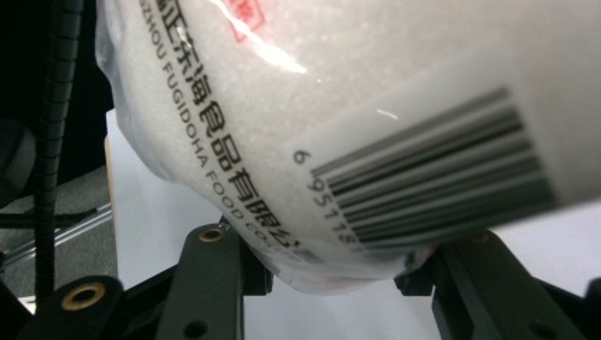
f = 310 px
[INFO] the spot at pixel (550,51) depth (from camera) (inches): 1.4
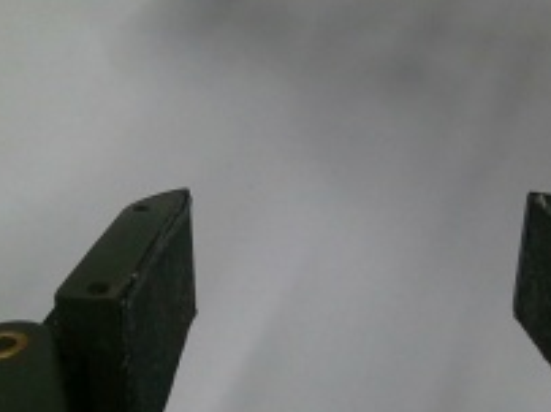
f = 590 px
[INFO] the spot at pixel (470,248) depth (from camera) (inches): 8.9
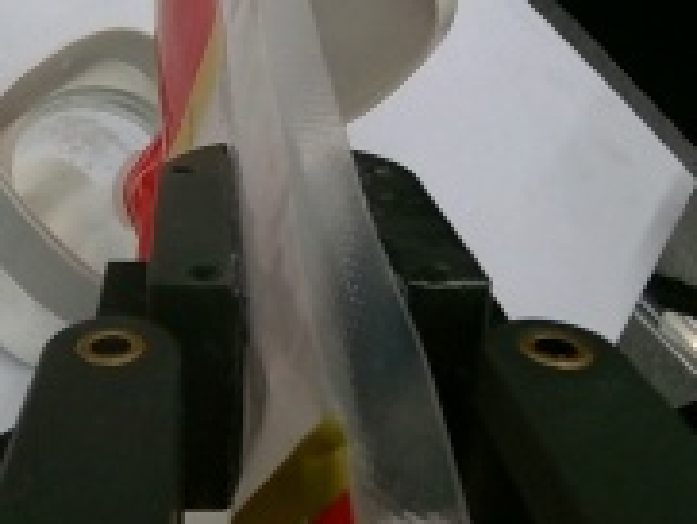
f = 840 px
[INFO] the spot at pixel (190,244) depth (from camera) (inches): 3.5
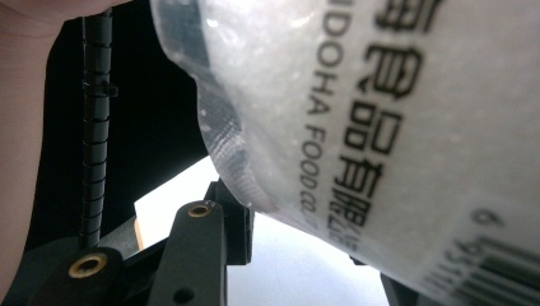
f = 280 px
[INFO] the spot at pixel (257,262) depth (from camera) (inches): 10.1
